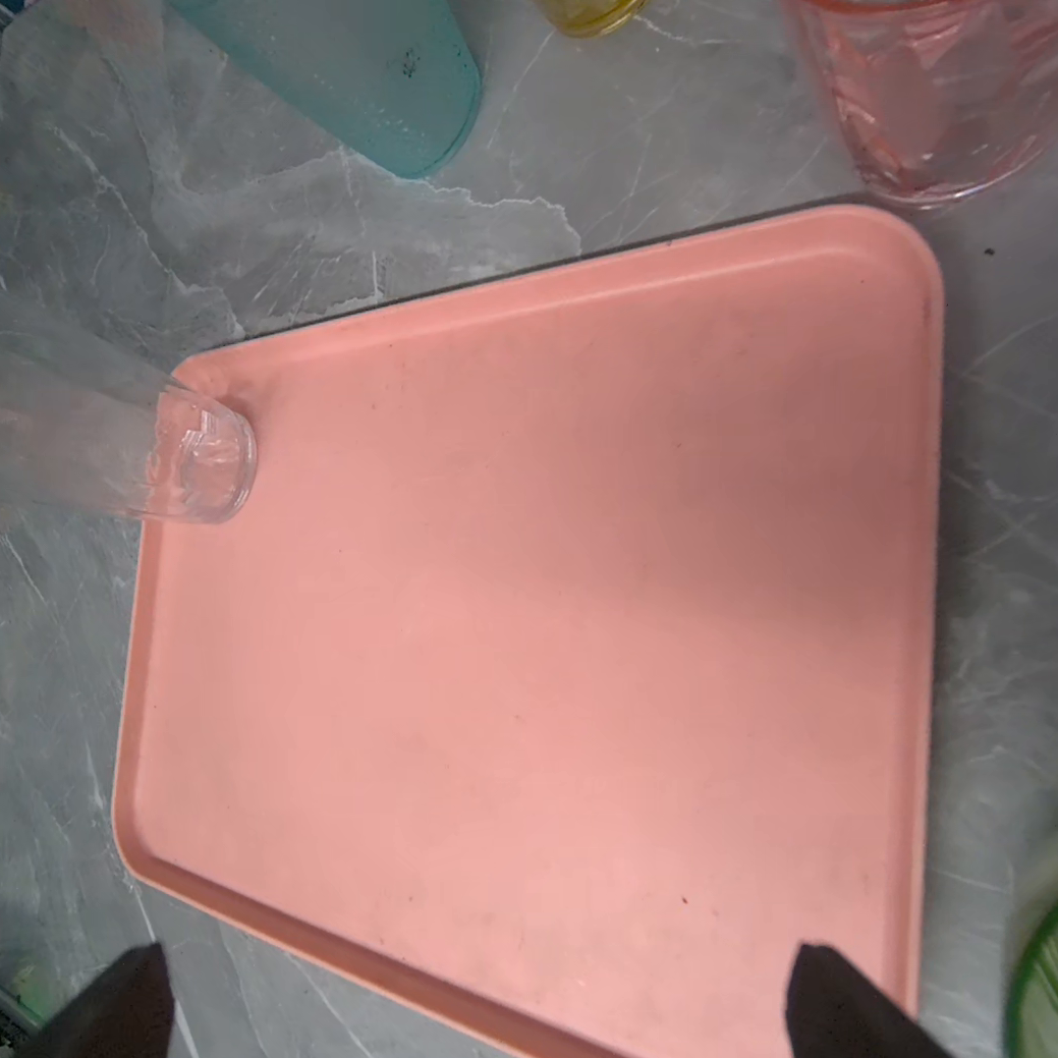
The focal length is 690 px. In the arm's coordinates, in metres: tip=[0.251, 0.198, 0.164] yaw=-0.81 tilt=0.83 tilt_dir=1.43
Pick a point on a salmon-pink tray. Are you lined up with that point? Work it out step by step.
Salmon-pink tray: pixel (526, 706)
Going straight down, the gripper lands at: (729, 833)
Gap right in the image: about -0.072 m
Gap up in the image: about 0.038 m
Image right, in the arm's axes = (cos(yaw), sin(yaw)) = (cos(-0.81), sin(-0.81)) = (0.689, -0.724)
Image up, in the arm's axes = (-sin(yaw), cos(yaw)) = (0.724, 0.689)
Move = gap right * image right + gap up * image up = -0.072 * (0.689, -0.724) + 0.038 * (0.724, 0.689) = (-0.022, 0.078) m
New position = tip + move = (0.251, 0.198) + (-0.022, 0.078) = (0.229, 0.276) m
Length of the move = sqrt((-0.022)^2 + 0.078^2) = 0.081 m
Lined up (within 0.02 m)? 0.081 >= 0.02, so no
